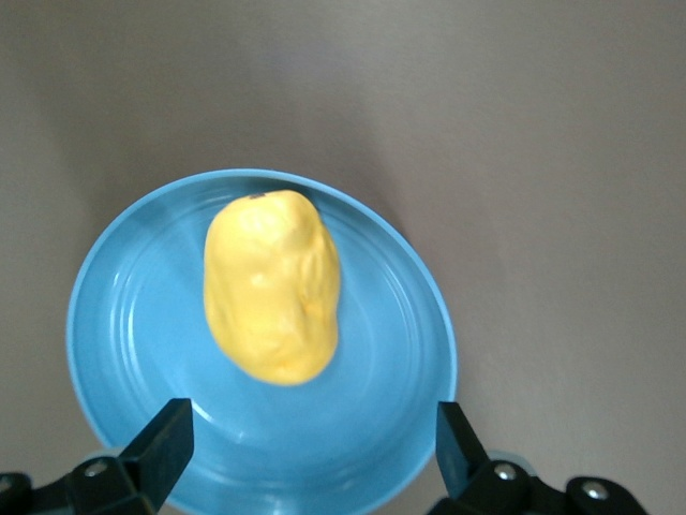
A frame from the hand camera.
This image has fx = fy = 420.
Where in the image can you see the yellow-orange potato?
<274, 285>

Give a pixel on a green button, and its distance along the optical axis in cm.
Not in view.

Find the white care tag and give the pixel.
Not in frame.

